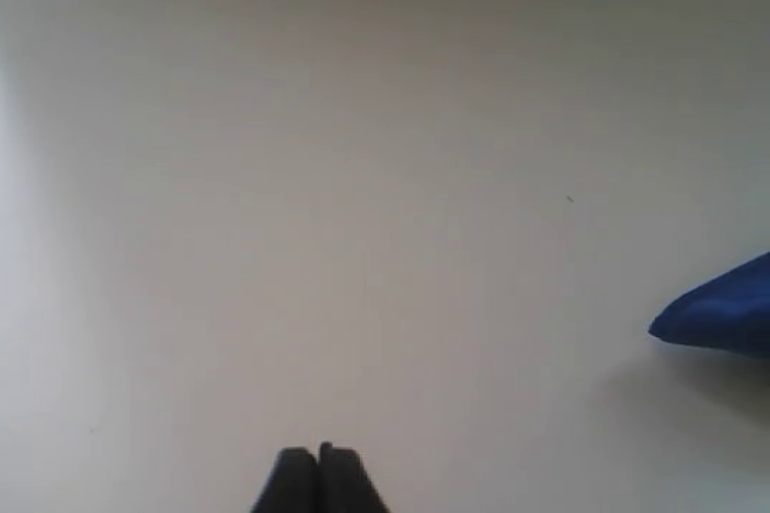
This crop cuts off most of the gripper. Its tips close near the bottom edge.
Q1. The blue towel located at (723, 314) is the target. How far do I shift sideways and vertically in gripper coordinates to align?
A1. 6.0 in to the right and 0.9 in down

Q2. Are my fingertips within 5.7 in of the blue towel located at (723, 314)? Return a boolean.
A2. false

